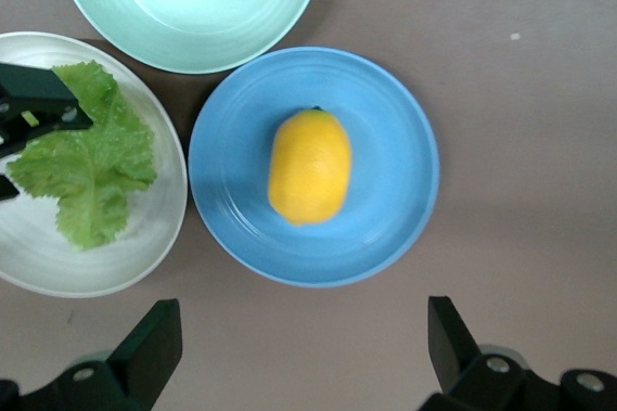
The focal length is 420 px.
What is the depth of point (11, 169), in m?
0.289
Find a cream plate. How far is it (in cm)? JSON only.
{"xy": [48, 265], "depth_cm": 36.6}
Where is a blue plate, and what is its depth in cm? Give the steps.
Position in the image: (399, 163)
Edges: (259, 57), (368, 277)
Size in the image = sqrt((368 - 259)**2 + (277 - 57)**2) = 246 px
Physical size ~ 19.7 cm
Distance = focal length * physical size / size in the image = 420 * 19.7 / 246 = 33.6 cm
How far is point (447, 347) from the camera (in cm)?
12.3
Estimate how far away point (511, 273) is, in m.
0.368
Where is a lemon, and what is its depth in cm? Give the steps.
Position in the image: (308, 165)
Edges: (304, 224), (317, 108)
Size in the image = sqrt((317 - 304)**2 + (224 - 108)**2) = 117 px
Physical size ~ 8.4 cm
Distance = focal length * physical size / size in the image = 420 * 8.4 / 117 = 30.2 cm
